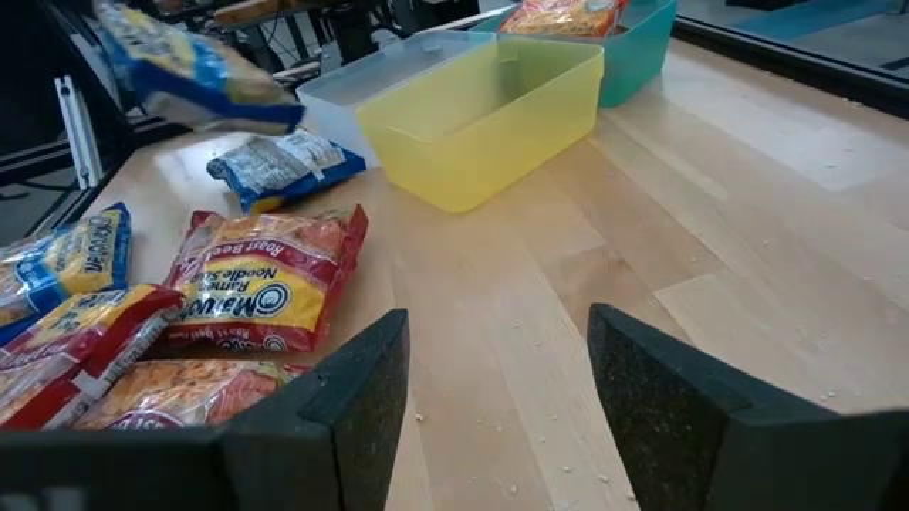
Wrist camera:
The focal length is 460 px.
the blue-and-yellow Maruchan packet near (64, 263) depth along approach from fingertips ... 0.234m
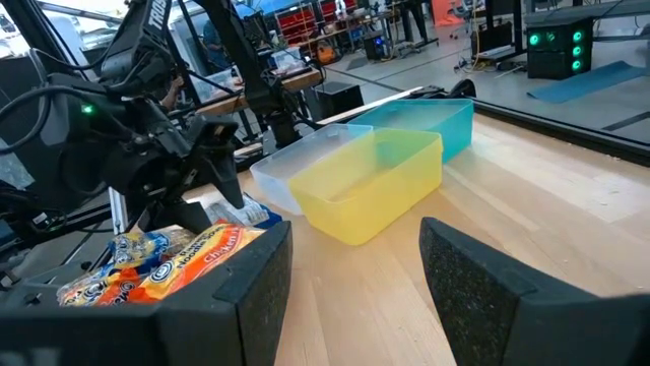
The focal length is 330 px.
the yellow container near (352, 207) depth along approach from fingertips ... 0.230m
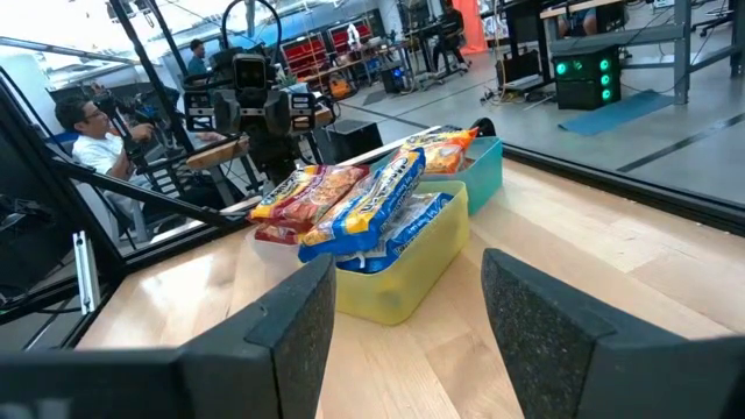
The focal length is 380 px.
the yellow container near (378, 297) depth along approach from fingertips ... 0.200m
